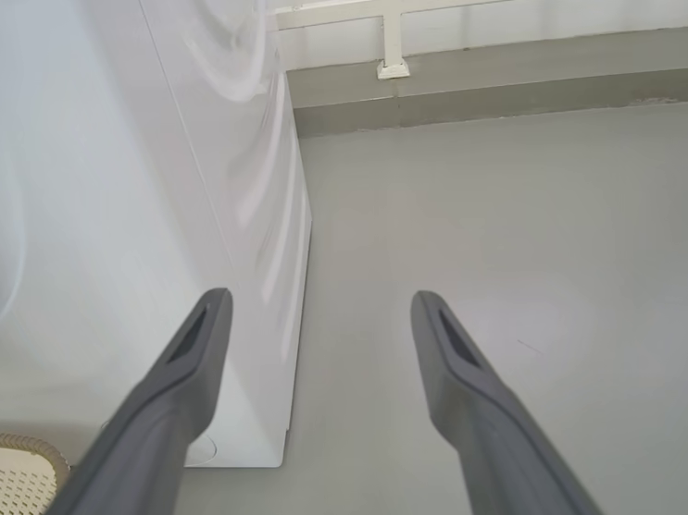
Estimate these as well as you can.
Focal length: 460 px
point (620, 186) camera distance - 75.7 cm
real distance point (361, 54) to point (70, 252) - 99.5 cm
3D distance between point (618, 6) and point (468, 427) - 131.2 cm
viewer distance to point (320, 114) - 99.2 cm
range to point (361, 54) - 110.3 cm
